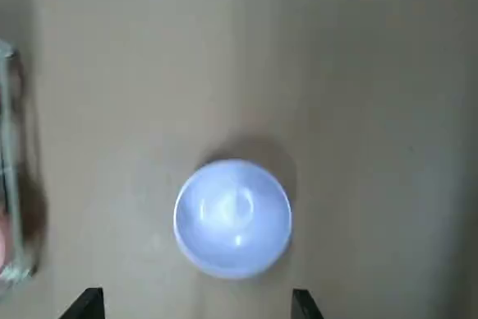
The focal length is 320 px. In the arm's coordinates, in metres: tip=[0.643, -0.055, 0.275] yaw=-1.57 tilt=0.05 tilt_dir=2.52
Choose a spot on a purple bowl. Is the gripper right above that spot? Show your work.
Purple bowl: at (233, 217)
Where the gripper would land: (219, 196)
Gap right in the image ≈ 0.018 m
Gap up in the image ≈ -0.027 m
Image right, in the arm's axes = (cos(yaw), sin(yaw)) = (cos(-1.57), sin(-1.57)) = (0.001, -1.000)
Image up, in the arm's axes = (-sin(yaw), cos(yaw)) = (1.000, 0.001)
Move = gap right × image right + gap up × image up = 0.018 × (0.001, -1.000) + (-0.027) × (1.000, 0.001) = (-0.027, -0.018) m
Target = tip + move = (0.643, -0.055) + (-0.027, -0.018) = (0.616, -0.073) m
Distance to move = √((-0.027)² + (-0.018)²) = 0.032 m
Lined up (within 0.02 m)? 0.032 ≥ 0.02, so no
